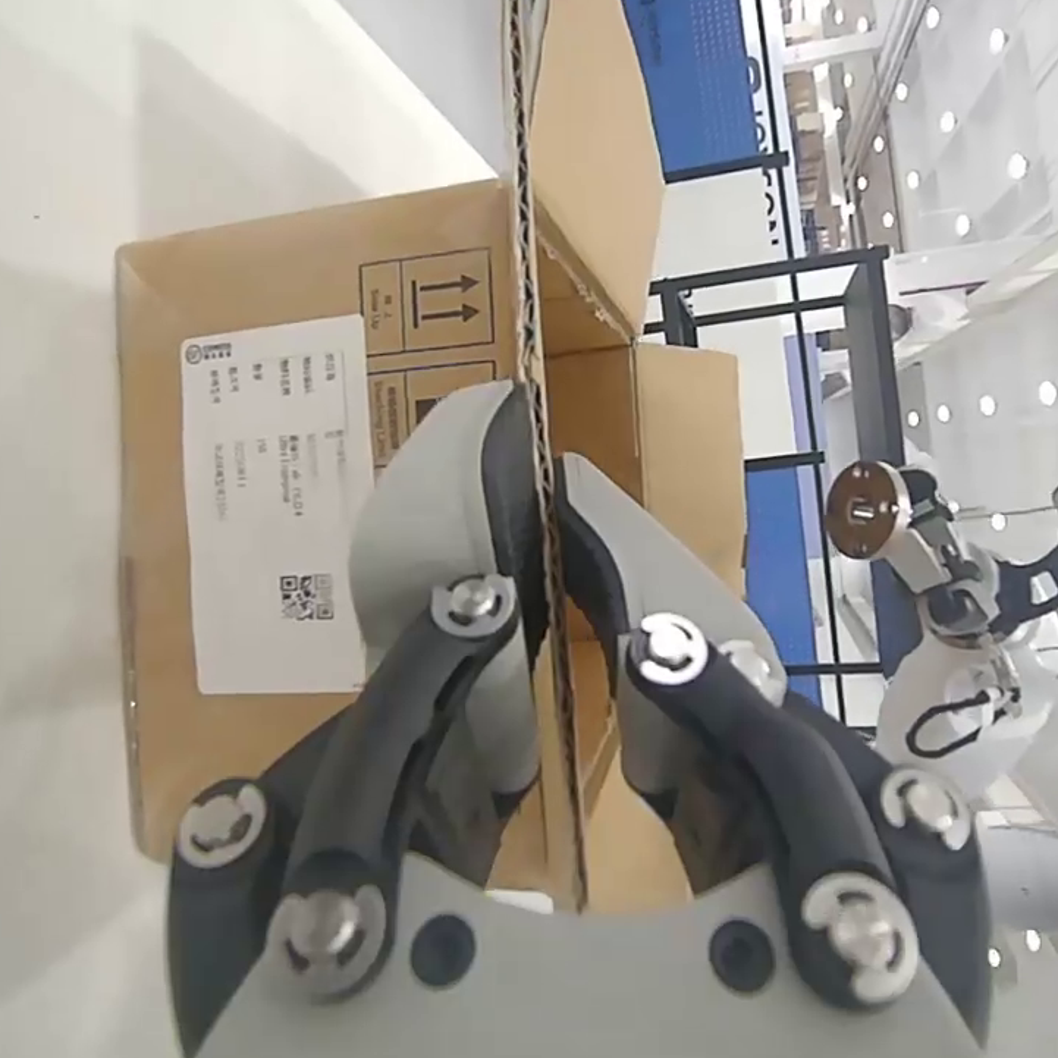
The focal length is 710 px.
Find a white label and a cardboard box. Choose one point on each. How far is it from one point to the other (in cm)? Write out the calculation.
White label: at (279, 458), depth ≈ 22.7 cm
Cardboard box: at (410, 291), depth ≈ 21.4 cm
Offset across the image ≈ 6.9 cm
Depth offset = 22.7 - 21.4 = 1.3 cm
Total distance = √(offset across the image² + depth offset²) = √(6.9² + 1.3²) = 7.0 cm
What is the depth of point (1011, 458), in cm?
552.7
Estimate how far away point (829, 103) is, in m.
5.47
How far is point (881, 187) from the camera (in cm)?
552.5
